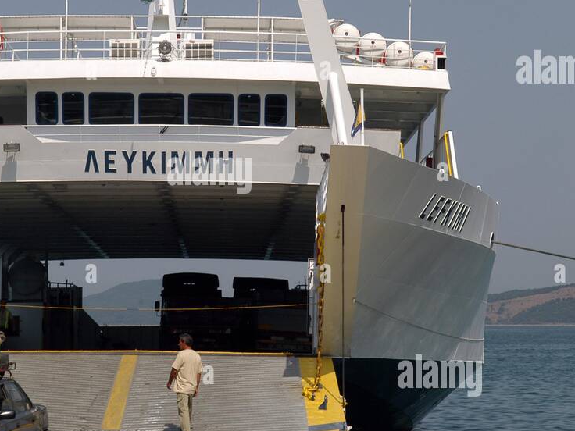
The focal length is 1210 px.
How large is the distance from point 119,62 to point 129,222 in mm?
6056

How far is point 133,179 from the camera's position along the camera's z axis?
19721mm

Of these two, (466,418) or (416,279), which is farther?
(466,418)

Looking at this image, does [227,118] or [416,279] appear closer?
[416,279]

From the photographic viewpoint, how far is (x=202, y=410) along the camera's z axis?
650 inches

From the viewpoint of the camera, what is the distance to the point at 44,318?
3139 centimetres

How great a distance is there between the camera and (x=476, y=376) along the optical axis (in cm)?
2348

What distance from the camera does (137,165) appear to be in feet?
64.9

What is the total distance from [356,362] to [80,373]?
414cm

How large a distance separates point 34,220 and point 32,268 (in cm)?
786

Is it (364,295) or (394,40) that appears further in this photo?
(394,40)

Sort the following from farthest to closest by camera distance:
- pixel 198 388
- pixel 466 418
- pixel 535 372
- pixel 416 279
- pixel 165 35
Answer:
pixel 535 372 > pixel 466 418 > pixel 165 35 > pixel 416 279 > pixel 198 388

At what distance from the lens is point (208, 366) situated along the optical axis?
1825cm

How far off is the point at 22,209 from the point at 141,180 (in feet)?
16.5

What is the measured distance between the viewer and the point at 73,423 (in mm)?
15990

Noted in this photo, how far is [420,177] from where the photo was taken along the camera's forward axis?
58.3ft

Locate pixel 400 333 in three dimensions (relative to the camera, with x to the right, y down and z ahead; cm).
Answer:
(172, 181, 1875)

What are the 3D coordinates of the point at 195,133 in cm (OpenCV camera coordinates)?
(-156, -140, 2054)

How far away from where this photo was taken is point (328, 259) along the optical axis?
17.3 meters

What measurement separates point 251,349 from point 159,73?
8.09 metres

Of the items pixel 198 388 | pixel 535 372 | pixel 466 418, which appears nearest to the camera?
pixel 198 388

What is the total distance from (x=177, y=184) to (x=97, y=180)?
4.39 ft

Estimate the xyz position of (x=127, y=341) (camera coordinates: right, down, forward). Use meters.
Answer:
(-5.01, 3.96, 37.90)
